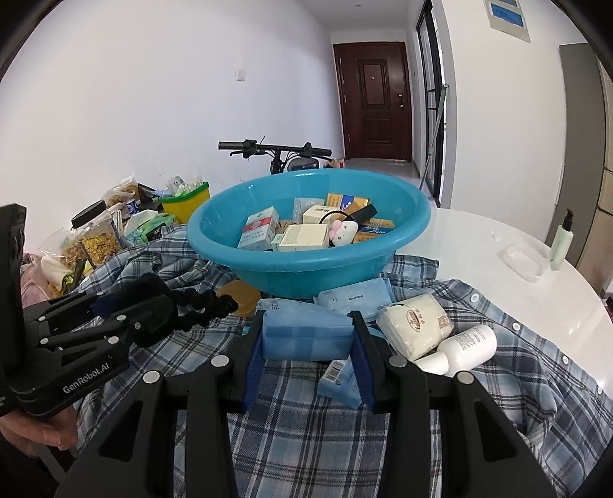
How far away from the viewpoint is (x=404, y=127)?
327.9 centimetres

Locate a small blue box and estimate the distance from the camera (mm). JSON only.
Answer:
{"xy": [339, 383], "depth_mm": 178}

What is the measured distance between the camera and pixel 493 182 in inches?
44.67

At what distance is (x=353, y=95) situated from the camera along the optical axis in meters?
3.225

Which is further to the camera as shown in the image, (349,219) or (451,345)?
(349,219)

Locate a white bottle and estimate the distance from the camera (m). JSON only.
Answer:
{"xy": [463, 347], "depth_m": 0.163}

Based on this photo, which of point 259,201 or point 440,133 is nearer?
point 259,201

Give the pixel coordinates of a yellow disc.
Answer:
(239,299)

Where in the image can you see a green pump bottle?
[559,241]

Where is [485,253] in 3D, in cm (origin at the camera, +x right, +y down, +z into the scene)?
(31.7, -0.6, 32.8)

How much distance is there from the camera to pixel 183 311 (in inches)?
6.73

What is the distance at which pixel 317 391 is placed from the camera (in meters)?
0.188

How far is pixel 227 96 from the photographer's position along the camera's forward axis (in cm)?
102.5

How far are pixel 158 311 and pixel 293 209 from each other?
14.42 inches

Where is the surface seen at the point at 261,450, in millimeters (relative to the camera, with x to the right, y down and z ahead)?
(-37, 165, 147)

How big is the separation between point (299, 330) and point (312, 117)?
8.734 ft

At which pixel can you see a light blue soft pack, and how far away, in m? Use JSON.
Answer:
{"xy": [306, 337], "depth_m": 0.097}

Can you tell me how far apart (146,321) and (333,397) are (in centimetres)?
16.4

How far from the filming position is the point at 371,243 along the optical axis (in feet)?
0.665

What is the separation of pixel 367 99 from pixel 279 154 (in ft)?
10.989

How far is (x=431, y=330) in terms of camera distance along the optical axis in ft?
0.643

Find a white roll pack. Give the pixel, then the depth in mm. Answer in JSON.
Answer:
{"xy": [415, 326], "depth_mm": 196}

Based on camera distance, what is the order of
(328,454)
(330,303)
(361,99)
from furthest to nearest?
(361,99), (330,303), (328,454)
